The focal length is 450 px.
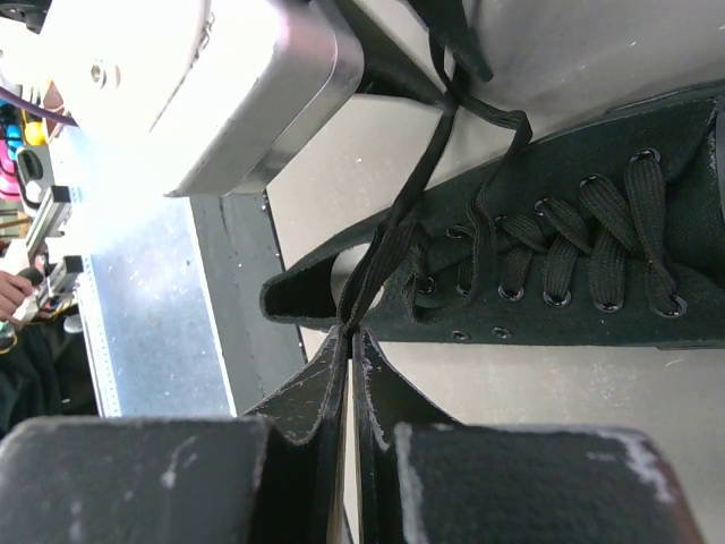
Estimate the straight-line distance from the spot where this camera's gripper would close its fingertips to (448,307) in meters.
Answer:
0.047

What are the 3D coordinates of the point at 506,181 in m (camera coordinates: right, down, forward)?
(0.058, -0.038, 0.178)

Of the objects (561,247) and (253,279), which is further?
(253,279)

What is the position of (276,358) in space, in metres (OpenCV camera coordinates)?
(-0.069, 0.067, 0.361)

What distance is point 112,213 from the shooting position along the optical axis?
1.943ft

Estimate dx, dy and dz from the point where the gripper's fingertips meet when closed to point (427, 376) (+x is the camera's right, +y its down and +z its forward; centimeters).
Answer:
(4.2, 3.9, 11.2)

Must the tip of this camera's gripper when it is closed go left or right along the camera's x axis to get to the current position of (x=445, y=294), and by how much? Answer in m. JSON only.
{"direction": "right", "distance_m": 0.037}

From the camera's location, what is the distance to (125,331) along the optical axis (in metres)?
0.596

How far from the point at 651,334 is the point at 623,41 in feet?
0.382

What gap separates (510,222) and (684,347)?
0.073 m

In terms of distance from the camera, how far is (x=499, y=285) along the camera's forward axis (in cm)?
16.5

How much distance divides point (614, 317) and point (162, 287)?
1.534 ft

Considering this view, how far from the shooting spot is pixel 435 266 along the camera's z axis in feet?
0.552

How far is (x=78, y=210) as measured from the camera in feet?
2.279

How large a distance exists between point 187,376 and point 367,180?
0.322 meters

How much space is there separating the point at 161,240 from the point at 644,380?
1.528ft

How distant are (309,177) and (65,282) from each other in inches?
24.56

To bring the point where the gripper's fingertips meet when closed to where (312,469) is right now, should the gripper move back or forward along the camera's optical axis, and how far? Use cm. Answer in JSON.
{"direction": "back", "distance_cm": 10.2}

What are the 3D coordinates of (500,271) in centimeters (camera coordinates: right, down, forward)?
(5.0, -0.2, 16.2)

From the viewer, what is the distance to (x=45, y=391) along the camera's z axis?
35.91 inches

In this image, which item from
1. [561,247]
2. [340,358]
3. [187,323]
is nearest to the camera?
[340,358]

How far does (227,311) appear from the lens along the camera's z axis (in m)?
0.404

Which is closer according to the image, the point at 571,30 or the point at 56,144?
the point at 571,30

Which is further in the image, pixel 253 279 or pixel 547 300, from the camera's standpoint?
pixel 253 279

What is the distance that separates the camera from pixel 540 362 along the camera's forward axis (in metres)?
0.212

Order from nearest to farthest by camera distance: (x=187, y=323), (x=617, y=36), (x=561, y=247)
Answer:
(x=561, y=247)
(x=617, y=36)
(x=187, y=323)

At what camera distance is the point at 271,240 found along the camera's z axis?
352 millimetres
